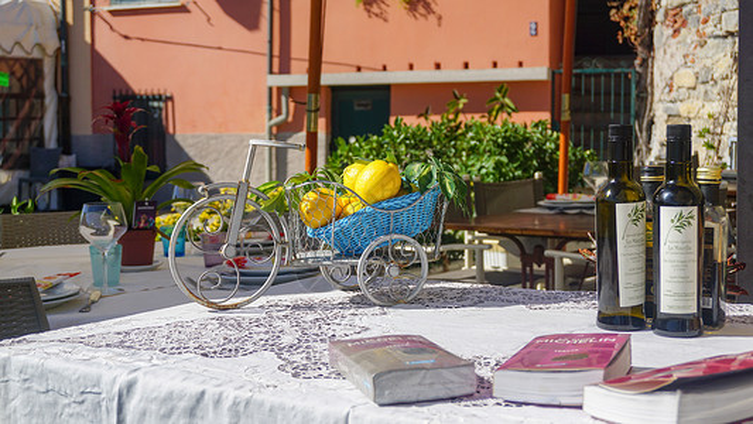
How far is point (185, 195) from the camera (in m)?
2.822
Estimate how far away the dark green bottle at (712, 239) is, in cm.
125.0
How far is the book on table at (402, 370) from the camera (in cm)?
99.7
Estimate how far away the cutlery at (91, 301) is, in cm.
185.0
